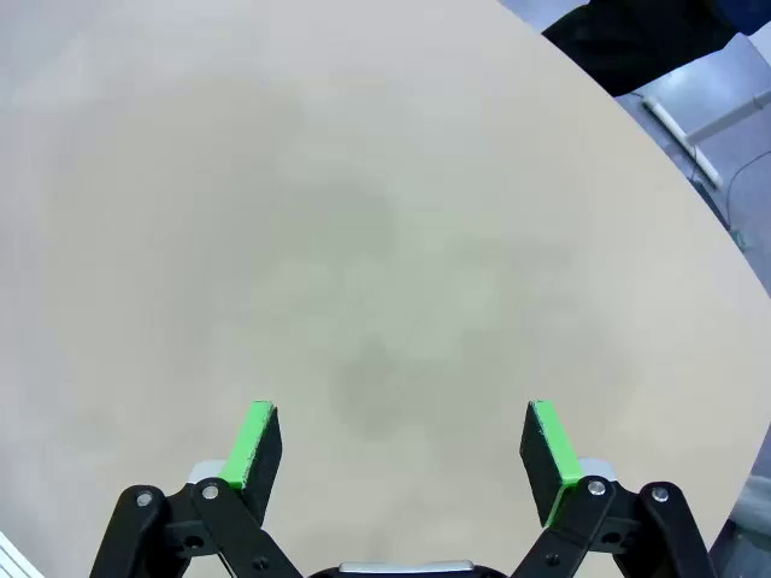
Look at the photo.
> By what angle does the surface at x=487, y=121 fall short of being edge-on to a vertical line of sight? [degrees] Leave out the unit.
90
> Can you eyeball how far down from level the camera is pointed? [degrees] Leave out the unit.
77
